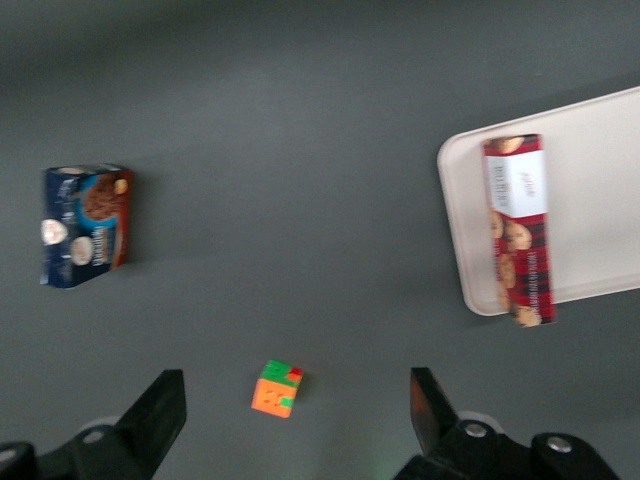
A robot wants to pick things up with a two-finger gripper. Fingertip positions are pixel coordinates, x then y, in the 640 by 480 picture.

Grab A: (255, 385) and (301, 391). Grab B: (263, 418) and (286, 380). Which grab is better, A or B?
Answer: A

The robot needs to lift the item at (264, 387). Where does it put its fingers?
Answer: [[255, 379], [301, 394]]

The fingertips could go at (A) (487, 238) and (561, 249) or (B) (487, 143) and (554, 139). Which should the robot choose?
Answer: A

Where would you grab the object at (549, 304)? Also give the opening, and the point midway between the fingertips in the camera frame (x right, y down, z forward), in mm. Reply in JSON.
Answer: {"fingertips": [[489, 243], [557, 225]], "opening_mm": 81, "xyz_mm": [246, -13, 474]}

